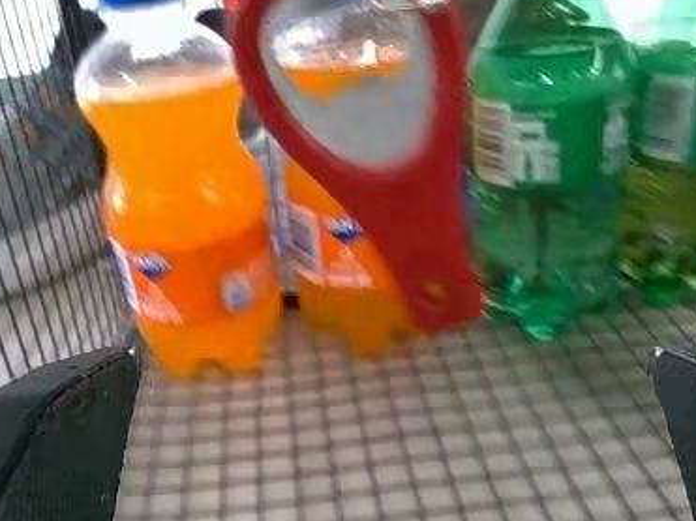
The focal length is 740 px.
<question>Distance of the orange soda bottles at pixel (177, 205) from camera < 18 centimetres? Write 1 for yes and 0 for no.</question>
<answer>0</answer>
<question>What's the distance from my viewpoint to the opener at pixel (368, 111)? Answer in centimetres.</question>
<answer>27 centimetres</answer>
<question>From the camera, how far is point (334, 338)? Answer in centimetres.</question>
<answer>34 centimetres</answer>
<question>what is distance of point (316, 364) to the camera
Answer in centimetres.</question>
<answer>32 centimetres</answer>
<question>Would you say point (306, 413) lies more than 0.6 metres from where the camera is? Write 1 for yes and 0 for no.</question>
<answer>0</answer>
